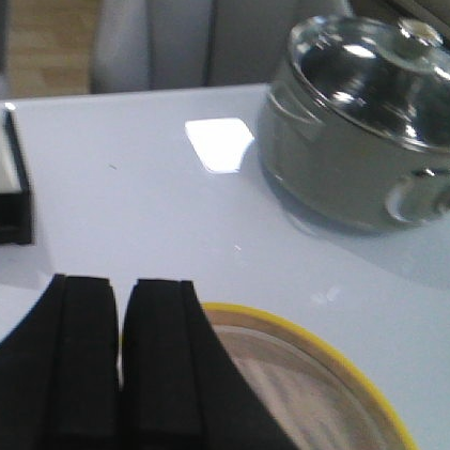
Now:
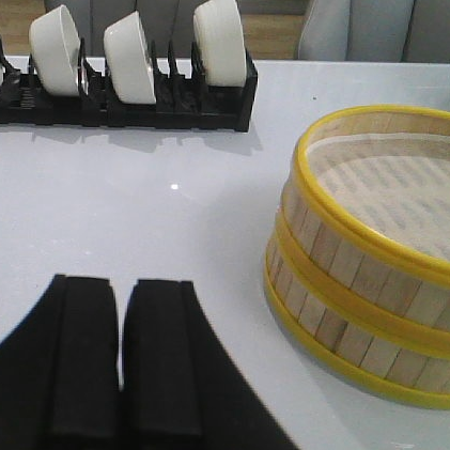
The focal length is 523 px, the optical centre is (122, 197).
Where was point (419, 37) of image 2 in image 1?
[222, 37]
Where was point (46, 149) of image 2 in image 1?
out of view
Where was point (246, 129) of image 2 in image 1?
[32, 242]
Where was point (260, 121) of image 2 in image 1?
[48, 216]
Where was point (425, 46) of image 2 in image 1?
[228, 46]
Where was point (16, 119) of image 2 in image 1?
out of view
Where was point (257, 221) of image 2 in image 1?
hidden
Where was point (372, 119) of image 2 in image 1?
hidden
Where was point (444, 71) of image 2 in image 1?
[246, 97]
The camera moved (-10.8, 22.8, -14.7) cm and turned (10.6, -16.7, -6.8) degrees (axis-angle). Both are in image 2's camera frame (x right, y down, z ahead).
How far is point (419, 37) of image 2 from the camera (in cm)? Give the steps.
Same point in image 1: (222, 37)
Lens distortion: small
Corrected for the turn = (222, 37) rotated by (-10.6, 16.7, 6.8) degrees = (402, 150)
Parallax in y = 150 - 37 = 113 px
Pixels from centre = 150 - 197 = -47 px
Depth = (focal length * move down - pixels from centre * move ahead) / parallax = (523 * 22.8 - (-47) * (-14.7)) / 113 = (11924.4 - 690.9) / 113 = 11233.5 / 113 = 99.4 cm
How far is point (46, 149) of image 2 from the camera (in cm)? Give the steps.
Same point in image 1: out of view, so can't triangulate
Depth ~ 63.8 cm
